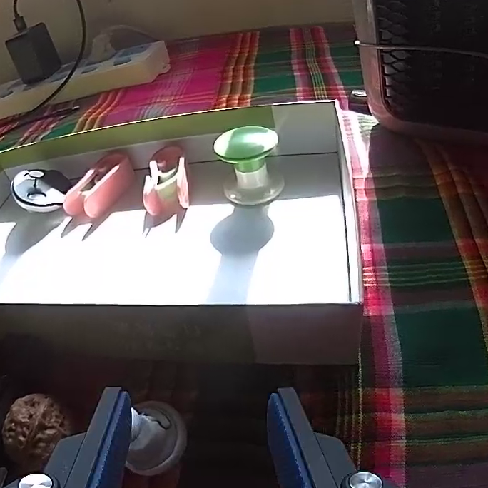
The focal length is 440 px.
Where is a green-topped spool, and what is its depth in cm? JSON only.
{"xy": [243, 147], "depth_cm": 21.4}
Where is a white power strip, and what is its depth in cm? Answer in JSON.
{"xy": [133, 66], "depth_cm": 40.2}
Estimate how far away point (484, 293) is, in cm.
15.7
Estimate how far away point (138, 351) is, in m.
0.172
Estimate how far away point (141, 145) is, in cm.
26.7
